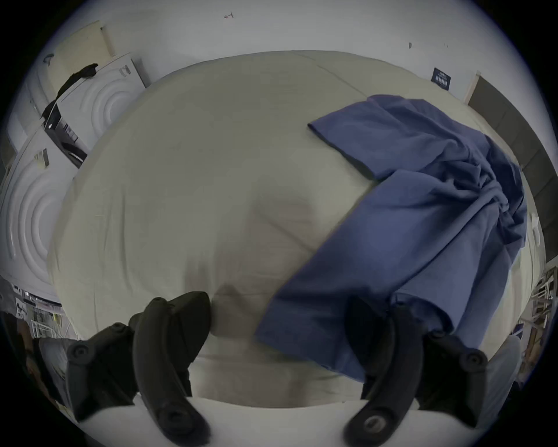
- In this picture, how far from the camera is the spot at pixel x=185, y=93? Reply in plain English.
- The depth of the spot at pixel x=185, y=93 is 26.8 cm.
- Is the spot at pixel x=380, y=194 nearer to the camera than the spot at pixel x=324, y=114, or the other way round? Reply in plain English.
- Looking at the spot at pixel x=324, y=114 and the spot at pixel x=380, y=194, what sits nearer the lens is the spot at pixel x=380, y=194.
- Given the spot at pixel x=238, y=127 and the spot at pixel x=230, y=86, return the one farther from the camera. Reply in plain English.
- Given the spot at pixel x=238, y=127 and the spot at pixel x=230, y=86, the farther one from the lens is the spot at pixel x=230, y=86.
